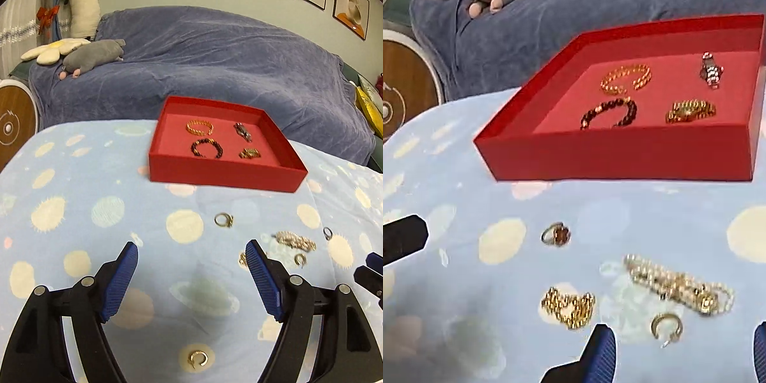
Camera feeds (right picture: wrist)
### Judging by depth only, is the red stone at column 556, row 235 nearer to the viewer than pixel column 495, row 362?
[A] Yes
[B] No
B

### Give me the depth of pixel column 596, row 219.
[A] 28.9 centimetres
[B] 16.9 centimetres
A

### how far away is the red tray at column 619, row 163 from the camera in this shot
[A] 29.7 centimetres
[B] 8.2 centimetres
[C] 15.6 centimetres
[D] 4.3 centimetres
A

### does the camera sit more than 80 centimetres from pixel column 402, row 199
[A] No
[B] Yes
A

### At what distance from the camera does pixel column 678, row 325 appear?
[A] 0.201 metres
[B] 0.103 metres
A

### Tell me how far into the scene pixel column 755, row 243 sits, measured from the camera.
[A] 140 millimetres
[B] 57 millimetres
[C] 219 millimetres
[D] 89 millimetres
C

